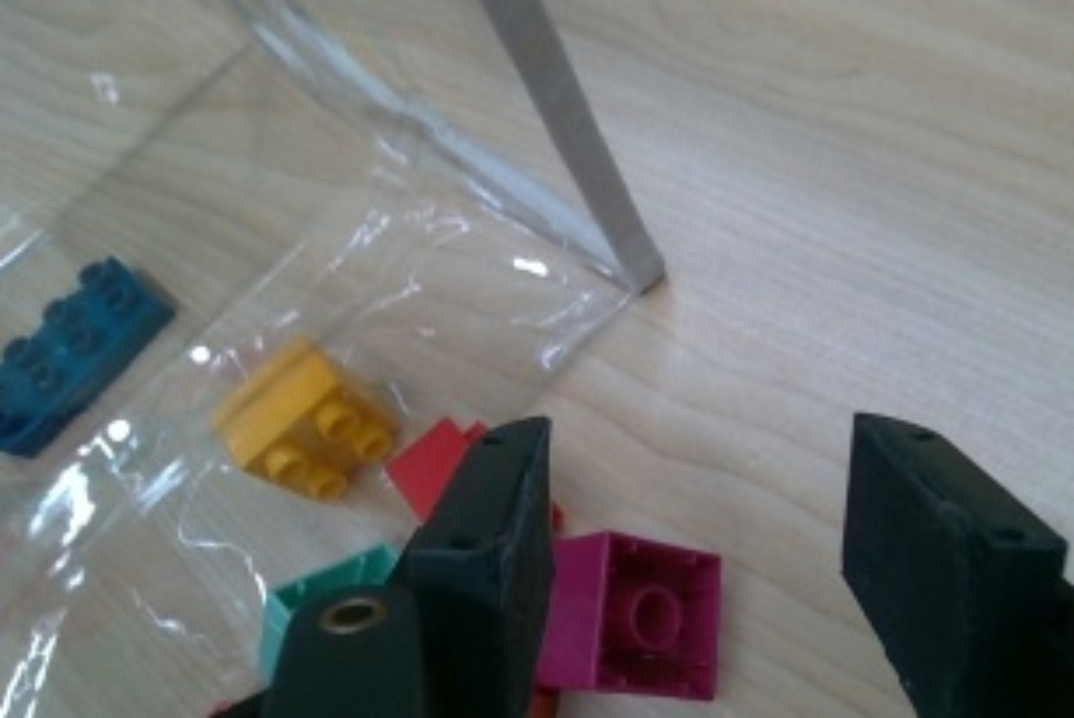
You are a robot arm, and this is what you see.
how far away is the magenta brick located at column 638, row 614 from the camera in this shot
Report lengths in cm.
16 cm.
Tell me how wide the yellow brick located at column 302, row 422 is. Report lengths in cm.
3 cm.
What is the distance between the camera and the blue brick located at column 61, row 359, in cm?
24 cm.
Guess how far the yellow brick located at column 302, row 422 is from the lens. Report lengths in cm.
18 cm.
